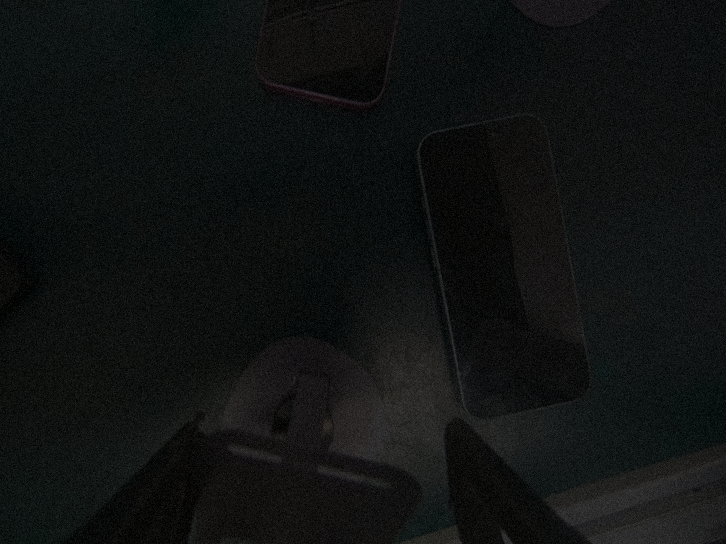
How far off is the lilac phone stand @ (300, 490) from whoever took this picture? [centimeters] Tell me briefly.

Depth: 8.3 centimetres.

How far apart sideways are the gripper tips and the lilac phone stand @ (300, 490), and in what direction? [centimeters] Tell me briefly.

About 0.6 centimetres to the left, I think.

